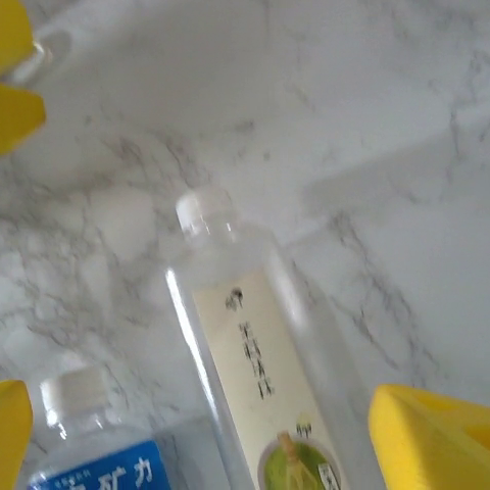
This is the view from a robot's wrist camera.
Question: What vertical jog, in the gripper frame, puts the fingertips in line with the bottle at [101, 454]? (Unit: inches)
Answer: down by 3.4 inches

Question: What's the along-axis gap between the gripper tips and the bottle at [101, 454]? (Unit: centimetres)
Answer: approx. 5.4 centimetres

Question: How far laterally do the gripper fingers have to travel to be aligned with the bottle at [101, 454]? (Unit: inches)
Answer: left by 1.7 inches

